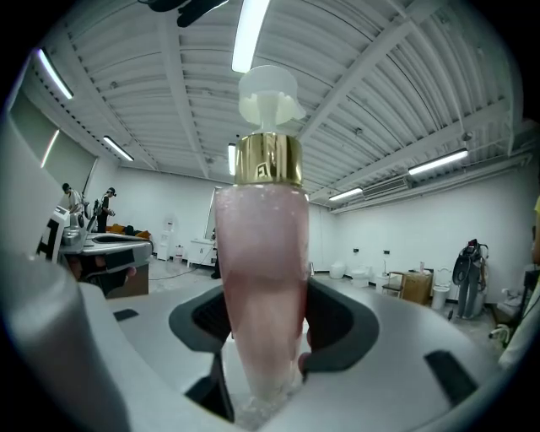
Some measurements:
<question>How far does the point at (349, 143) lie from the point of view of this shot (m)? Answer in a sentence.</question>
<answer>The point at (349, 143) sits 1.97 meters from the camera.</answer>
<question>The point at (201, 177) — depth (m)? Answer in a sentence.</question>
<answer>The point at (201, 177) lies at roughly 3.92 meters from the camera.</answer>
<question>distance the point at (383, 283) and the point at (339, 278)
Give it in m. Answer in a sentence.</question>
<answer>Between the point at (383, 283) and the point at (339, 278), the distance is 1.97 meters.</answer>
